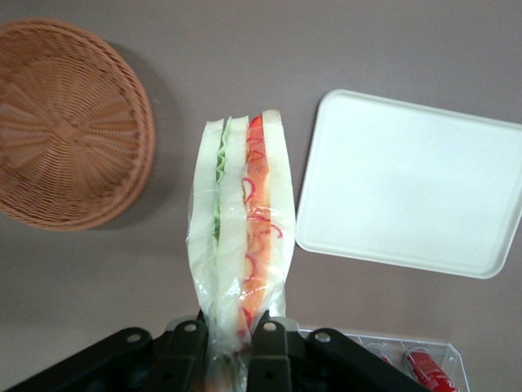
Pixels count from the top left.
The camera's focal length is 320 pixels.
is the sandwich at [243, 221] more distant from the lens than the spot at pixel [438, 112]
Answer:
Nope
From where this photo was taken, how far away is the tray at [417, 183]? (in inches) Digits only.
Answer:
20.7
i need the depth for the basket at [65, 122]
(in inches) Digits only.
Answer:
18.9
